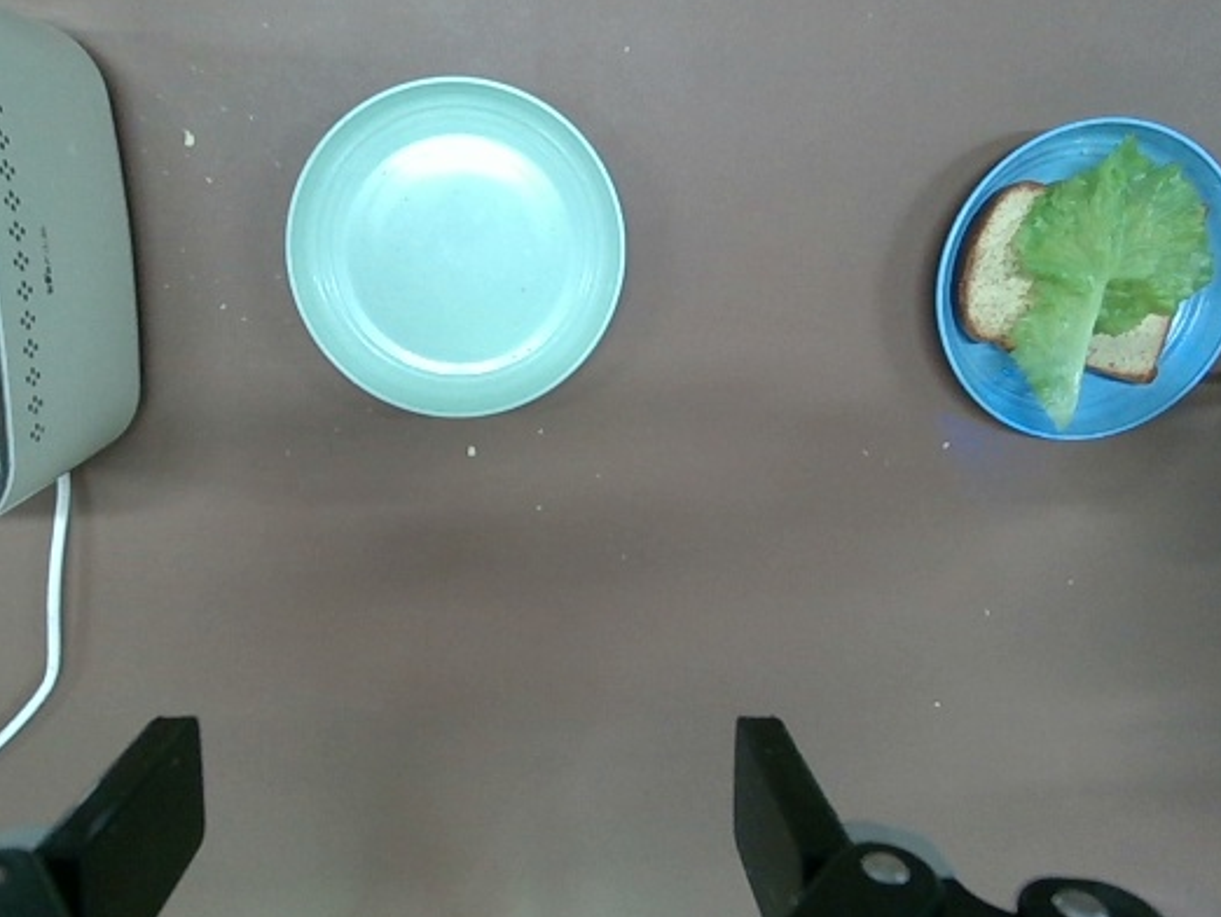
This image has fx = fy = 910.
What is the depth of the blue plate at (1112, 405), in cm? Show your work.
Real size ≈ 20.1 cm
Opposite edges: (973, 397), (1211, 159)
Size in pixels = √((1211 − 973)² + (397 − 159)²) = 337 px
Depth = focal length × real size / size in pixels = 910 × 20.1 / 337 = 54.3 cm
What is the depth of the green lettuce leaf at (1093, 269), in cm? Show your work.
Real size ≈ 14.0 cm
Opposite edges: (1012, 352), (1185, 177)
Size in pixels = √((1185 − 1012)² + (352 − 177)²) = 246 px
Depth = focal length × real size / size in pixels = 910 × 14.0 / 246 = 51.8 cm
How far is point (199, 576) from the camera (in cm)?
59.3
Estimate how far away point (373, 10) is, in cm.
52.3
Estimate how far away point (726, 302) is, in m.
0.571
